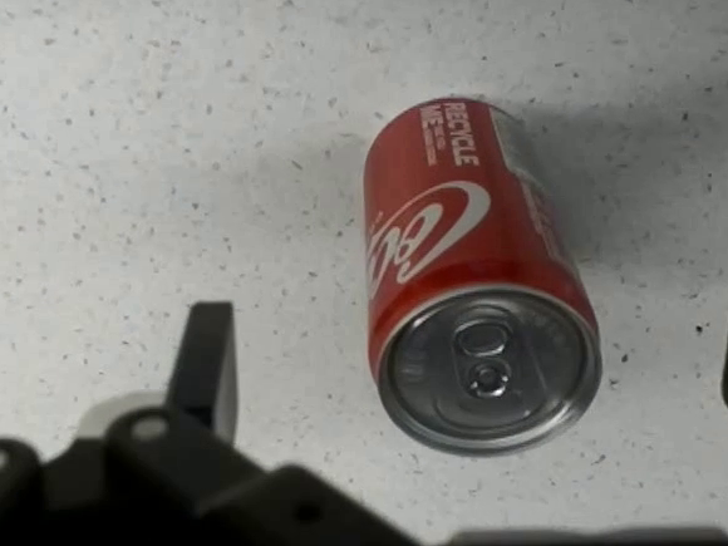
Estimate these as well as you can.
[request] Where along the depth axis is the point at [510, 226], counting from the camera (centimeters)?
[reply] 22.0 cm
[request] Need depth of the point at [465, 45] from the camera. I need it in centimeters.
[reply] 27.8 cm
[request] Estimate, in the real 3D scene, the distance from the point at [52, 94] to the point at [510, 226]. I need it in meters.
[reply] 0.156 m
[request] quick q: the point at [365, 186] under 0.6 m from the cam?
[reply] yes
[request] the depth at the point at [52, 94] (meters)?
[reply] 0.287 m
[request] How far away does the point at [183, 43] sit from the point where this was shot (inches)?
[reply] 10.9 in
